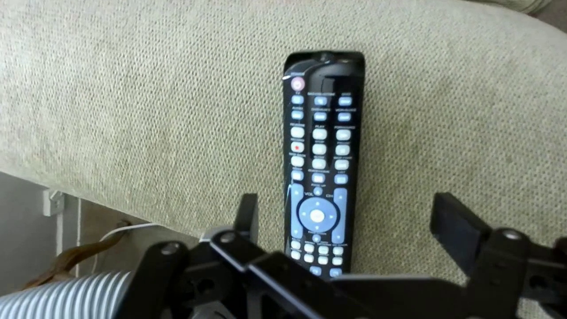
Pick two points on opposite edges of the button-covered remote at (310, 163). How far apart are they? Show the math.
True size ≈ 4.7 cm
Edge pixels: (283, 162), (358, 166)
Apparent size = √((358 - 283)² + (166 - 162)²) = 75 px
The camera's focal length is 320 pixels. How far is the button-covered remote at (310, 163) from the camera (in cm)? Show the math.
Depth = focal length × true size / apparent size = 320 × 4.7 / 75 = 20.1 cm
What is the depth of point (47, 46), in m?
0.271
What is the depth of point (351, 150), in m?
0.197
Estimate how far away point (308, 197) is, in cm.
21.2
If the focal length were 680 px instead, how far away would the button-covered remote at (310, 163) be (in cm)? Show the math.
Depth = focal length × true size / apparent size = 680 × 4.7 / 75 = 42.6 cm
